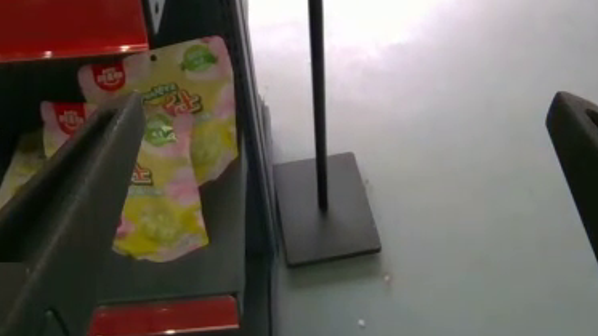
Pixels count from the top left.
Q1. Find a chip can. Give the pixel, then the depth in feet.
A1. I can't tell, because I don't see any chip can.

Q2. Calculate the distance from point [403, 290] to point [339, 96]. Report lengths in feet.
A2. Roughly 2 feet in a straight line.

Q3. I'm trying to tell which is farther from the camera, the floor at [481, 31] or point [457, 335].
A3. The floor at [481, 31] sits farther back.

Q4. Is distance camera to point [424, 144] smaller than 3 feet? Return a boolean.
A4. False

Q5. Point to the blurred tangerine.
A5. I can't spot any blurred tangerine.

